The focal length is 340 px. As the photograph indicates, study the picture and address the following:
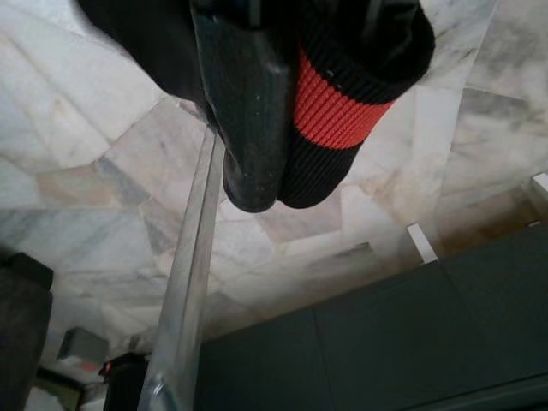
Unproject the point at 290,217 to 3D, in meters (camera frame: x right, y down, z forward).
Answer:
(0.051, 0.026, 1.010)

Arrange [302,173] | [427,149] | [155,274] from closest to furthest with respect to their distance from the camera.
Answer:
[302,173]
[427,149]
[155,274]

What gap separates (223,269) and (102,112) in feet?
1.99

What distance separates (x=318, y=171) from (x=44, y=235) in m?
1.11

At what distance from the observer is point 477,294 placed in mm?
803

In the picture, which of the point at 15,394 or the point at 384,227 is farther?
the point at 384,227

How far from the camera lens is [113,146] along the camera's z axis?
80.9cm

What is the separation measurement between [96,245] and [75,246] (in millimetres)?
58

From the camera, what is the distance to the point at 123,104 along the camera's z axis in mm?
745

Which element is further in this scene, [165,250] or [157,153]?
[165,250]

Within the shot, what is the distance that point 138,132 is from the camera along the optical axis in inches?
31.07

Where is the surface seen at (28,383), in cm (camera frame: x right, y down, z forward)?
(-61.3, 43.8, 85.4)

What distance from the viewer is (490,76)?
78.3 centimetres

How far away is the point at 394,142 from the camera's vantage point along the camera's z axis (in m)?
0.87

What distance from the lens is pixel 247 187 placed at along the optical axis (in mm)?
79

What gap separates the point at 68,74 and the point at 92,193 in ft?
1.01

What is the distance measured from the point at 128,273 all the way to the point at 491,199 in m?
1.17

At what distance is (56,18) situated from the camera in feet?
2.06

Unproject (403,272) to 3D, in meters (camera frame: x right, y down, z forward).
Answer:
(0.343, 0.168, 0.898)

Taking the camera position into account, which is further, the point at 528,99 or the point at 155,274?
the point at 155,274

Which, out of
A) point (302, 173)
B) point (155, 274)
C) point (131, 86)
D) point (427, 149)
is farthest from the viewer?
point (155, 274)

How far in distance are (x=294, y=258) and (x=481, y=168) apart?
0.62 meters

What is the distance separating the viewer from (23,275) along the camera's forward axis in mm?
952
